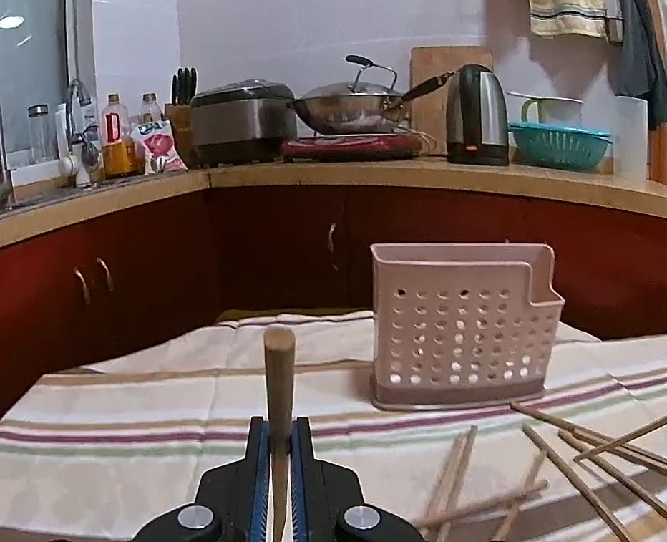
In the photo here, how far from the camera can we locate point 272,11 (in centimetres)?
139.9

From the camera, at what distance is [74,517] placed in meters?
0.253

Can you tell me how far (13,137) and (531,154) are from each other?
60.59 inches

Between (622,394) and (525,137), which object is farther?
(525,137)

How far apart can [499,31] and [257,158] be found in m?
0.832

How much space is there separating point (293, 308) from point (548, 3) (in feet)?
3.678

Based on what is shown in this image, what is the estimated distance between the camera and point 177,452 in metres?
0.338

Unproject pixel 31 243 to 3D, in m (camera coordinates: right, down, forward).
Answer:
(-0.488, -0.060, 0.601)

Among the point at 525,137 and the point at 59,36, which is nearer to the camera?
the point at 525,137

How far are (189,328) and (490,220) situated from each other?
70.0cm

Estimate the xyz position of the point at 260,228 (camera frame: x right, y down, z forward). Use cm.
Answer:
(-16.5, -9.8, 100.4)

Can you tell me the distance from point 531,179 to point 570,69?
67.0 cm

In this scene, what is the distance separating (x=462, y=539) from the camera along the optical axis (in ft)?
0.818

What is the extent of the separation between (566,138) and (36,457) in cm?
113.0

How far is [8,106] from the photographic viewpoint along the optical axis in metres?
1.096

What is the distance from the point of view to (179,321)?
96.0cm

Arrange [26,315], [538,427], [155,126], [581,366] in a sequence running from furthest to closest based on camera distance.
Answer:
[155,126] → [26,315] → [581,366] → [538,427]

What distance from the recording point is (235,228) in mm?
1032

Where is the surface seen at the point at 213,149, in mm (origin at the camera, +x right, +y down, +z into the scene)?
(-315, -332, 1134)

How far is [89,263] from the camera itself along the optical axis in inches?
28.19

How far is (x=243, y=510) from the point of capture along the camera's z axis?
74 mm

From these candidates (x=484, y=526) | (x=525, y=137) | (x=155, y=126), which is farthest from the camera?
(x=155, y=126)

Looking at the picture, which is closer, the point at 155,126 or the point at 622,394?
the point at 622,394
